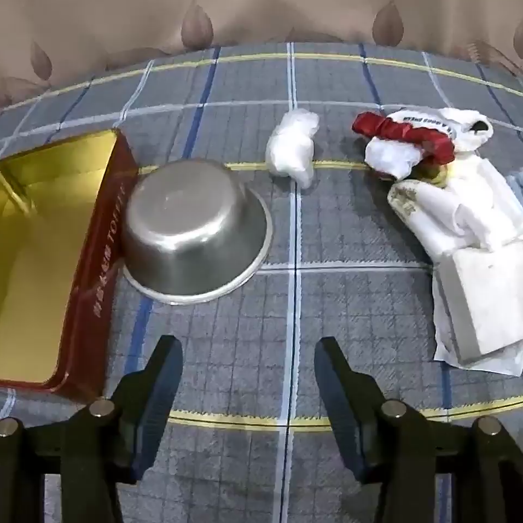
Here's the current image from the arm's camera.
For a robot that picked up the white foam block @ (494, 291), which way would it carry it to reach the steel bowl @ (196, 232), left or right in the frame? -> left
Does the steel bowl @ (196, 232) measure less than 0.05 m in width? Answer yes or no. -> no
